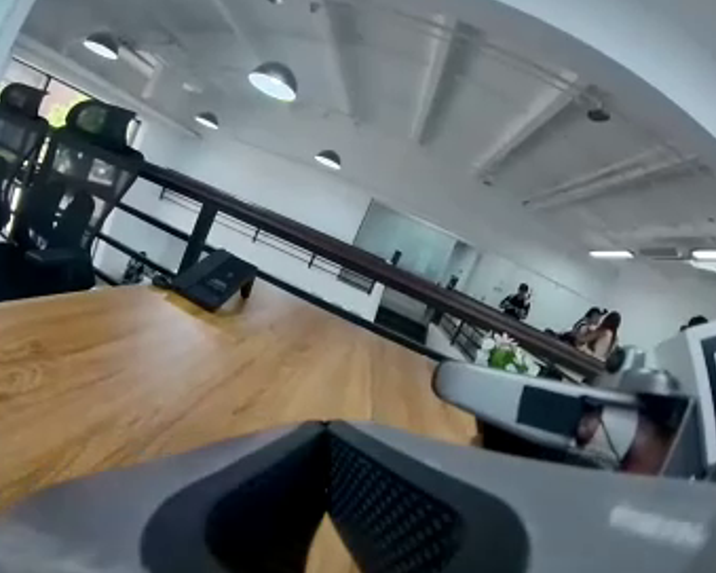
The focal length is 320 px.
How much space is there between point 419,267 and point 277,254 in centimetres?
290.2

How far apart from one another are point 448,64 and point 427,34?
1.984ft

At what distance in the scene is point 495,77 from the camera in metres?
3.38

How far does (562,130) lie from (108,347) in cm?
498.3

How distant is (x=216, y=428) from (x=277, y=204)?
6.05m

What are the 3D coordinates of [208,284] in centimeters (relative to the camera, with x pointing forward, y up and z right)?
(66.4, 0.1, -33.4)

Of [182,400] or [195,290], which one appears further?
[195,290]

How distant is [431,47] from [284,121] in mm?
3448

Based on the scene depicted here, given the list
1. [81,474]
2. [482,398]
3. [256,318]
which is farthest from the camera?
[256,318]

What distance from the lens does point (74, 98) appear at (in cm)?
362.0

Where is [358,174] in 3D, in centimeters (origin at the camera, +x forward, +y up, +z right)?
(595.0, 216.4, 3.3)

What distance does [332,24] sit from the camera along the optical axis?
3150 mm

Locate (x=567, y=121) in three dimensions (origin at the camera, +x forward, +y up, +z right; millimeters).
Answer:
(3428, 1991, 2697)

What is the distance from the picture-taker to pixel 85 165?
935mm

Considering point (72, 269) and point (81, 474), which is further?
point (72, 269)

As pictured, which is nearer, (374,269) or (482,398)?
(482,398)

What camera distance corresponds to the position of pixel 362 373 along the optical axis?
0.74 meters

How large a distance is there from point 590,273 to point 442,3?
6.51 m

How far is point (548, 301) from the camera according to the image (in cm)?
595.5

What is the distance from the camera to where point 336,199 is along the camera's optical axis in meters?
6.01

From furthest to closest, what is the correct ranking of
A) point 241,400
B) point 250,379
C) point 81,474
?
point 250,379, point 241,400, point 81,474

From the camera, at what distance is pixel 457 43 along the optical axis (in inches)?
120.07

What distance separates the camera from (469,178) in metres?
5.92
